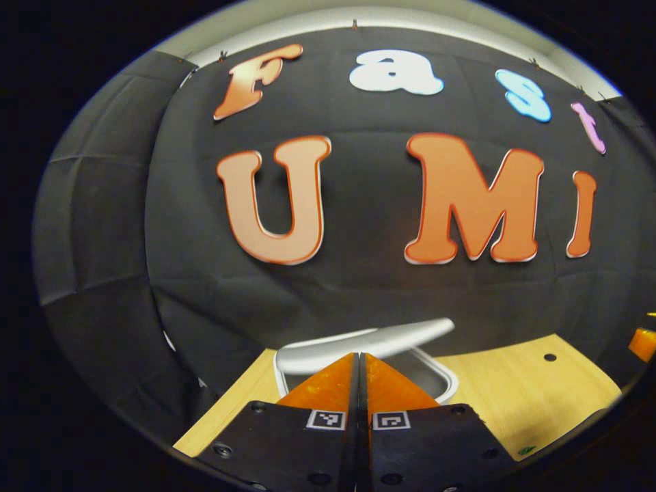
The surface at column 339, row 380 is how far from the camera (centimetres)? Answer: 10.0 cm, roughly.
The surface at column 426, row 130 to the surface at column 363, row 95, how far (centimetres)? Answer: About 16.9 cm.
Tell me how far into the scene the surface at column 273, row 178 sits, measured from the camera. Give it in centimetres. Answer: The camera is 48.3 cm from the surface at column 273, row 178.
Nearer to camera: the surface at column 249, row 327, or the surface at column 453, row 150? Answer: The closer one is the surface at column 453, row 150.
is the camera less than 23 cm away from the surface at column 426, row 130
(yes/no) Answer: no
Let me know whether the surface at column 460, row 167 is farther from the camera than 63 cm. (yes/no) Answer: no
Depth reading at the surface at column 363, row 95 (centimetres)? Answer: Its depth is about 37.9 cm.
